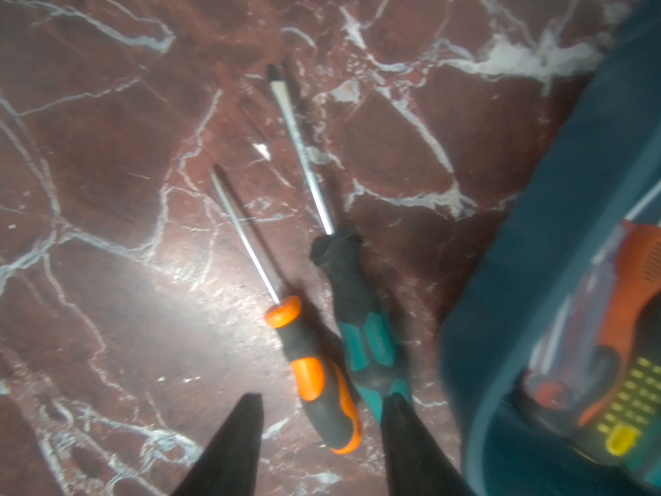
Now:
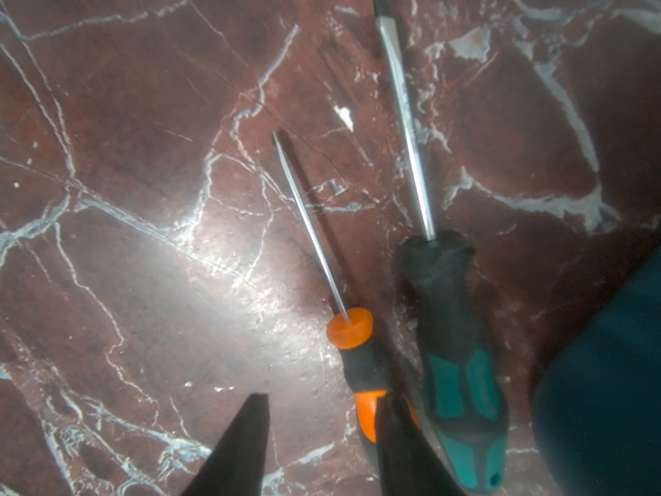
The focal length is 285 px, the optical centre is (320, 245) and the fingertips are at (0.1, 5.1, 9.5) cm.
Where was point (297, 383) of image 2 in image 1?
[251, 366]
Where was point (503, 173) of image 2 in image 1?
[385, 180]
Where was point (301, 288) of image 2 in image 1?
[245, 285]
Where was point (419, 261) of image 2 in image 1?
[318, 250]
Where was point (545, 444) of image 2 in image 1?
[449, 395]
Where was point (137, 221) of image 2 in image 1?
[110, 245]
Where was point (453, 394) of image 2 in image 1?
[359, 351]
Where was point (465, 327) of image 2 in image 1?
[360, 297]
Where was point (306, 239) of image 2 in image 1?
[243, 246]
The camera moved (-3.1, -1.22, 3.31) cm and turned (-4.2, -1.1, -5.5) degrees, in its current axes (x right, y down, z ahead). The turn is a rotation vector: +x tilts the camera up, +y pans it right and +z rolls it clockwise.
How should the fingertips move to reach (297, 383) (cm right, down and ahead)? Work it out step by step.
Match in image 1: (251, 366)
Lens distortion: small
Without the rotation = (251, 366) rotated by (4.2, 1.1, 5.5) degrees = (249, 335)
Disparity in x = 249 - 297 = -48 px
Pixels from centre = 249 - 320 = -71 px
Depth = (focal length · move right - pixels from centre · move ahead) / disparity = (285 · (-3.1) - (-71) · 3.31) / (-48) = (-883.5 - (-235.01)) / (-48) = -648.49 / (-48) = 13.5 cm
Right of the camera ≈ -1.1 cm
Down from the camera ≈ 6.1 cm
From the fingertips = (right, down, depth) - fingertips = (-1.1, 6.1, 13.5) - (0.1, 5.1, 9.5) = (-1.2, 1.0, 4.0) cm
Between the fingers? no
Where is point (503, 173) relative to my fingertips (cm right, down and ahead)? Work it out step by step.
Match in image 1: (385, 180)
Lens distortion: small
Without the rotation = (385, 180) rotated by (4.2, 1.1, 5.5) degrees = (399, 164)
Disparity in x = 399 - 503 = -104 px
Pixels from centre = 399 - 320 = 79 px
Depth = (focal length · move right - pixels from centre · move ahead) / disparity = (285 · (-3.1) - 79 · 3.31) / (-104) = (-883.5 - 261.49) / (-104) = -1144.99 / (-104) = 11.0 cm
Right of the camera ≈ 7.1 cm
Down from the camera ≈ -2.6 cm
From the fingertips = (right, down, depth) - fingertips = (7.1, -2.6, 11.0) - (0.1, 5.1, 9.5) = (7.0, -7.7, 1.5) cm
Between the fingers? no
